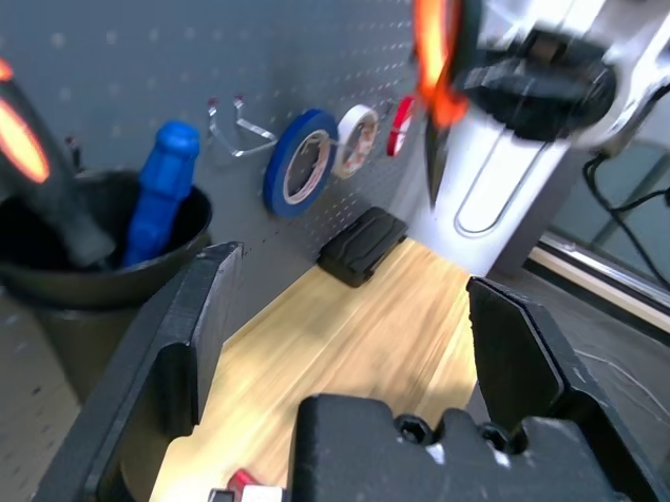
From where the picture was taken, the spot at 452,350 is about 59 cm away.
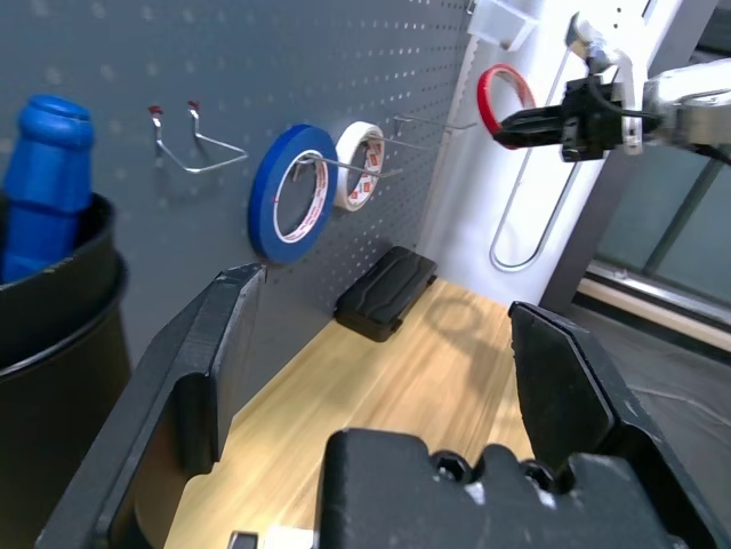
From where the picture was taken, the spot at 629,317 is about 182 cm away.
